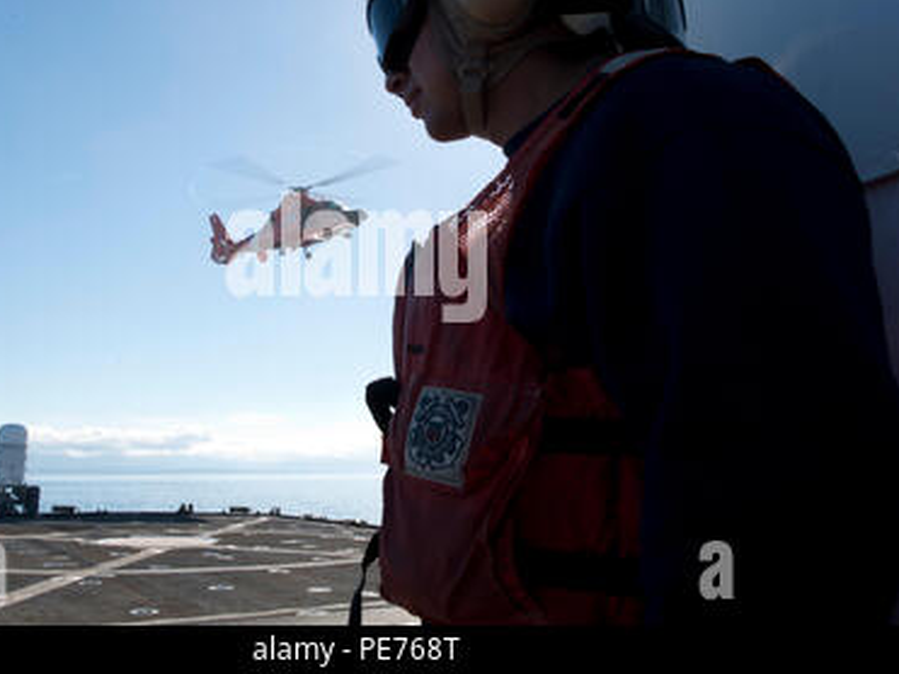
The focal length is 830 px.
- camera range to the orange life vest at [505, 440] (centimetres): 65
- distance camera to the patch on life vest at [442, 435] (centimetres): 70
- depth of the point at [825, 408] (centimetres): 47
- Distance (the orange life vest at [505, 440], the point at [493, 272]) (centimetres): 14
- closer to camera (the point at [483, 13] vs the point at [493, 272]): point at [493, 272]
